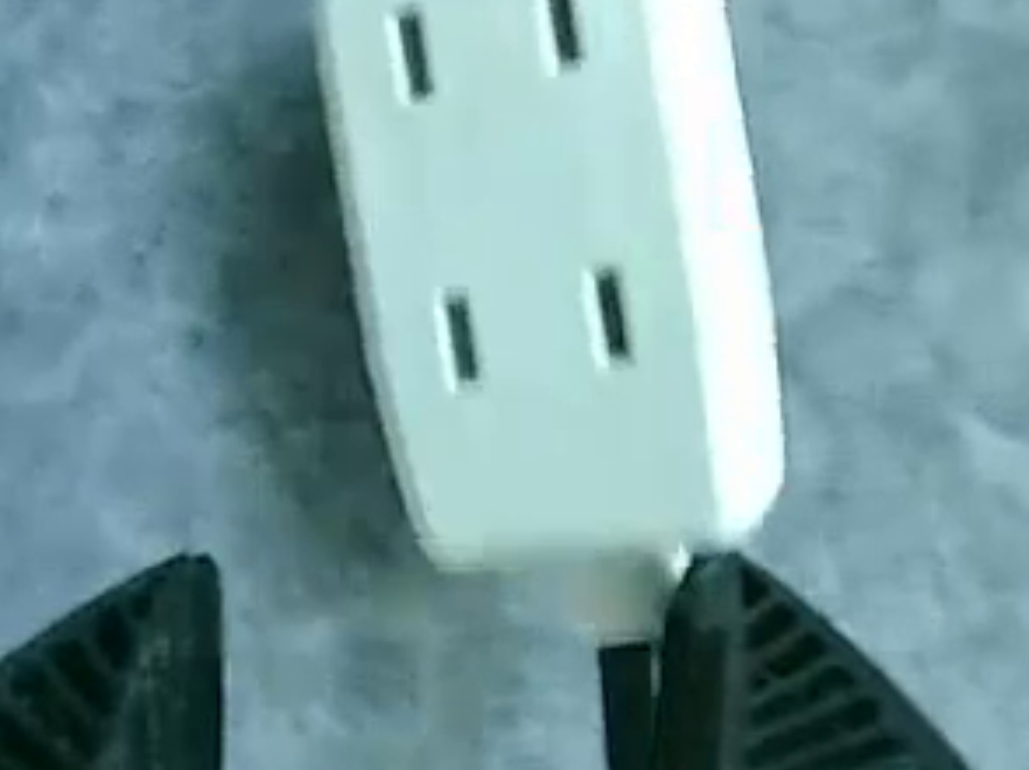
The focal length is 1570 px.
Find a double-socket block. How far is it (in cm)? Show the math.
Location: (530, 68)
Endpoints: (355, 267), (753, 203)
Size in the image = √((753 - 355)² + (267 - 203)²) = 403 px
Actual size ≈ 3.1 cm
Distance from the camera = focal length · actual size / size in the image = 1570 · 3.1 / 403 = 12.1 cm
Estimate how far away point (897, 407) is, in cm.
14.8
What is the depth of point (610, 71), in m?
0.115
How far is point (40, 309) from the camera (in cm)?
13.5
